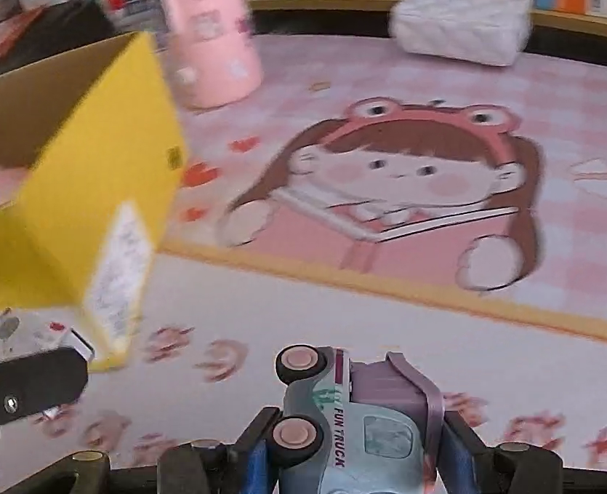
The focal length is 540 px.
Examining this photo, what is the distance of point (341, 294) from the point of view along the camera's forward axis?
0.960 feet

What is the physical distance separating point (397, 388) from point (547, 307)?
167 millimetres

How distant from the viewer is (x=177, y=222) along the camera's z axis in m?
0.370

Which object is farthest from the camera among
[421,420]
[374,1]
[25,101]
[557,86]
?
[374,1]

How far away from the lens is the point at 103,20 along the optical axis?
79.5 cm

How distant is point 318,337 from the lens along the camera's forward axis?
273 mm

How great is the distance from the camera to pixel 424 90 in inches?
17.88

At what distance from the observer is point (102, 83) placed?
291mm

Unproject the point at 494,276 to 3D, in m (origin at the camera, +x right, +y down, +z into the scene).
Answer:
(0.103, 0.015, 0.281)

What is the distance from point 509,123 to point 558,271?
6.50 inches

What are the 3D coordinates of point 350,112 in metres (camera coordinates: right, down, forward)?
(0.037, -0.113, 0.444)

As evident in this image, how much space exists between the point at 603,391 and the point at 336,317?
140 mm

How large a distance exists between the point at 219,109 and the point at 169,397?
30.7 centimetres

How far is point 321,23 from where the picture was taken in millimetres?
620

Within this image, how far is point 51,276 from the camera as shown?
232mm

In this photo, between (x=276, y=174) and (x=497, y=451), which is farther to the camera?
(x=276, y=174)

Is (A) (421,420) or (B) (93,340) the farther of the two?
(B) (93,340)

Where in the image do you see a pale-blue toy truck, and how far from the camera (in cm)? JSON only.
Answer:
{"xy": [352, 450], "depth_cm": 11.1}
